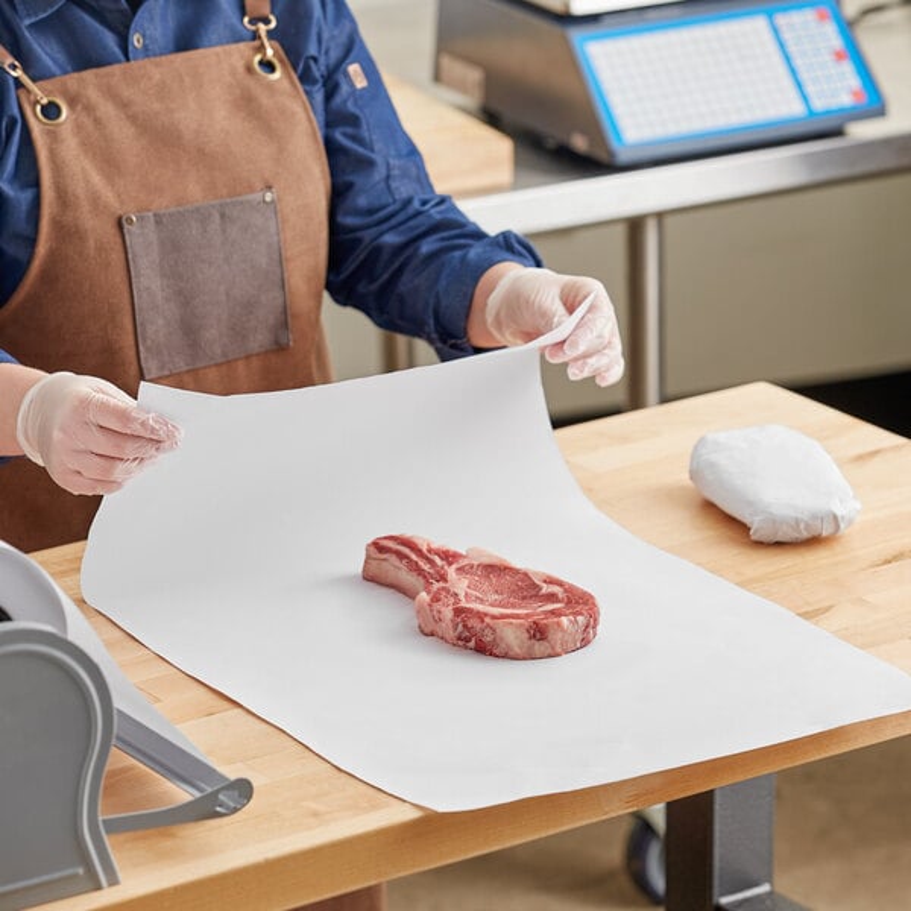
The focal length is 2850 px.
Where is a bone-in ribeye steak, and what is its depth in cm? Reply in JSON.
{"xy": [485, 598], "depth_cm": 272.6}
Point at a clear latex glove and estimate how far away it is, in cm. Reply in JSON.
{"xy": [90, 433], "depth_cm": 263.1}
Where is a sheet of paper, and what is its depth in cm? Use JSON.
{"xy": [362, 644], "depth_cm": 270.6}
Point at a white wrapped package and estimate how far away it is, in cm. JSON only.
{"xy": [773, 483], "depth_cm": 293.3}
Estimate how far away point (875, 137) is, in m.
4.325
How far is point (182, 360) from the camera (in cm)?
329.2
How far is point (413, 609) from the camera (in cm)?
276.3
